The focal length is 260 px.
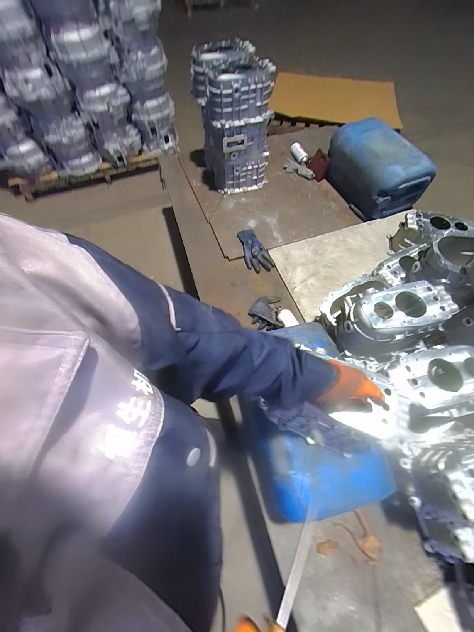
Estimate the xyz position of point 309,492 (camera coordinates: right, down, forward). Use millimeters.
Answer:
(158, 387, 558)

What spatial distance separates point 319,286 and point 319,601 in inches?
38.48

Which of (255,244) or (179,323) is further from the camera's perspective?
(255,244)

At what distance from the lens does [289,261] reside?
1.167 meters

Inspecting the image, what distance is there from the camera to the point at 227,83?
1.025 meters

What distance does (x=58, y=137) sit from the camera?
211.0 centimetres

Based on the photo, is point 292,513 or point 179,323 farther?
point 292,513

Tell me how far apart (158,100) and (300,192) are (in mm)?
1525

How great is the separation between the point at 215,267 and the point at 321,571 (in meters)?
1.116

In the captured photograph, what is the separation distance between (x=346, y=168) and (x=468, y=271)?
0.822 meters

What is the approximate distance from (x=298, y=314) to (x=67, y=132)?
251.0cm

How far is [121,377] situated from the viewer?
16.5cm

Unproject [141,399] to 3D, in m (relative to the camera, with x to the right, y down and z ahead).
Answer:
(-0.063, 0.055, 0.170)

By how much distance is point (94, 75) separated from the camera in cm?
201.5

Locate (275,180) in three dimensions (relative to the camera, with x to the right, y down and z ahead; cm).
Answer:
(21.6, -75.4, 142.2)

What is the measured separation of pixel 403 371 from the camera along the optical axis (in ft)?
1.976

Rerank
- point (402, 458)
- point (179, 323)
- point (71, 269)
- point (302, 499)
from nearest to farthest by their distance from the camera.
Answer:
point (71, 269) → point (179, 323) → point (302, 499) → point (402, 458)

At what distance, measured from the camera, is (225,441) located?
1.162m

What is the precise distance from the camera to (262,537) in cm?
91.5

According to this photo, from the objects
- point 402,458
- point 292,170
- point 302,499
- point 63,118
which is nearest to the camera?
point 302,499

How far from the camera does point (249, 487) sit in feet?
3.423

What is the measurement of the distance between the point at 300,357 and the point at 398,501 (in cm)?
68.2

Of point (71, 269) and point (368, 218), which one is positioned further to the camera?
point (368, 218)
